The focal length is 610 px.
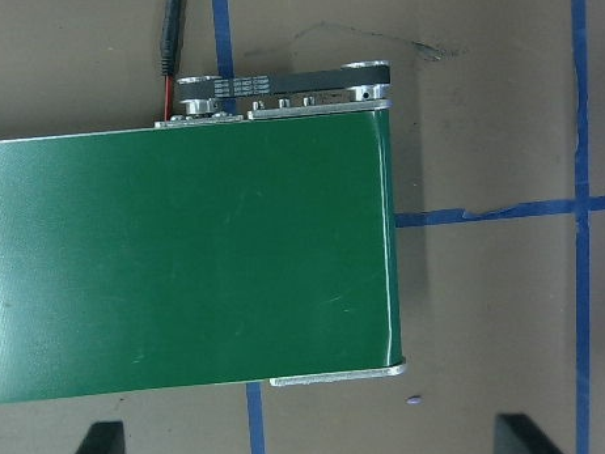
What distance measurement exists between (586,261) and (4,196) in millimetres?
388

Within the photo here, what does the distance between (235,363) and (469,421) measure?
0.20 meters

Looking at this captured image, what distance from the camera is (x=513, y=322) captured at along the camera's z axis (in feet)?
1.47

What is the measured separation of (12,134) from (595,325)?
428 mm

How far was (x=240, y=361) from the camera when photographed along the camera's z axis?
14.14 inches

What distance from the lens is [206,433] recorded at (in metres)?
0.43

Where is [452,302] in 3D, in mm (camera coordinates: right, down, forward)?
(106, 54, 439)

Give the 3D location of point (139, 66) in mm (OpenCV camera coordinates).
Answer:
(-107, -105, 387)

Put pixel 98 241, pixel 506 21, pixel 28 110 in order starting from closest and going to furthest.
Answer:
pixel 98 241 → pixel 28 110 → pixel 506 21

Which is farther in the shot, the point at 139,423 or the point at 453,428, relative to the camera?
the point at 453,428

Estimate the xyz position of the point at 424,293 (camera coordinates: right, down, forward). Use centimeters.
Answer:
(8.6, 4.7, 43.5)

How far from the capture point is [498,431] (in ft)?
0.49

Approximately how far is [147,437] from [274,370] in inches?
5.21

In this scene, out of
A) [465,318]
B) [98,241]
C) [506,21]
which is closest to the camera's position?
[98,241]

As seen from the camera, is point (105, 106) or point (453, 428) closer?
point (105, 106)

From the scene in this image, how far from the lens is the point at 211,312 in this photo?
1.162 feet

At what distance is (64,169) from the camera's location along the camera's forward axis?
0.33 metres

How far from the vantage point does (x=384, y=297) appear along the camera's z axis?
1.193ft

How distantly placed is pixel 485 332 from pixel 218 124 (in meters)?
0.25

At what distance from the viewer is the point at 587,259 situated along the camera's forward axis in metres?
0.45

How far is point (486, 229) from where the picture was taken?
432 millimetres

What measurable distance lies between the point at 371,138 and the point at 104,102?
0.18m

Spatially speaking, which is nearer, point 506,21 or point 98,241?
point 98,241
